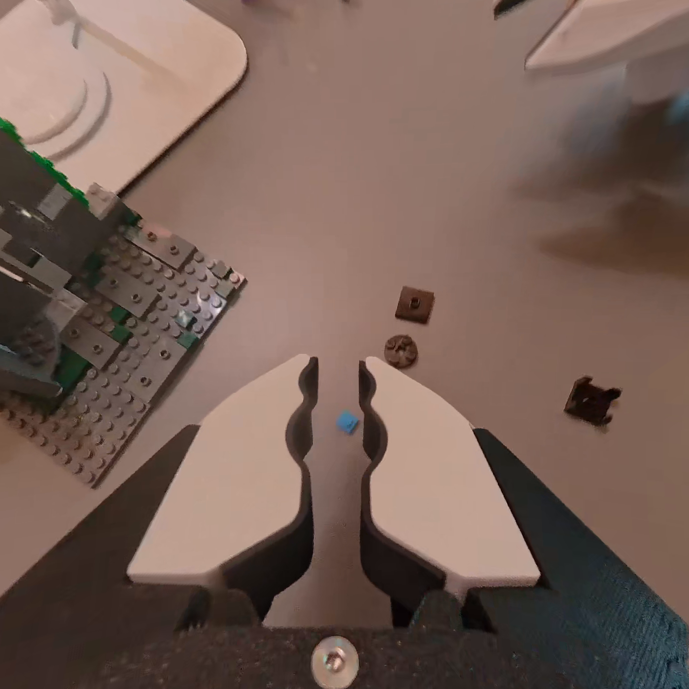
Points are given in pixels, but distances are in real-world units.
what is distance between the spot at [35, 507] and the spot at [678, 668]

That's roughly 24.0 centimetres.

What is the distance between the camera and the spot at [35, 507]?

Somewhere near 18.3 centimetres.

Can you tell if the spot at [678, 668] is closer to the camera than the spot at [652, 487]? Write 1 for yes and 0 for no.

1

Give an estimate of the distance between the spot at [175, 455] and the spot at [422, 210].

roughly 18.6 centimetres

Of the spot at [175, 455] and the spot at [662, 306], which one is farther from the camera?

The spot at [662, 306], by depth.

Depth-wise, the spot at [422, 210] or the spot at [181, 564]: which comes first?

The closer one is the spot at [181, 564].

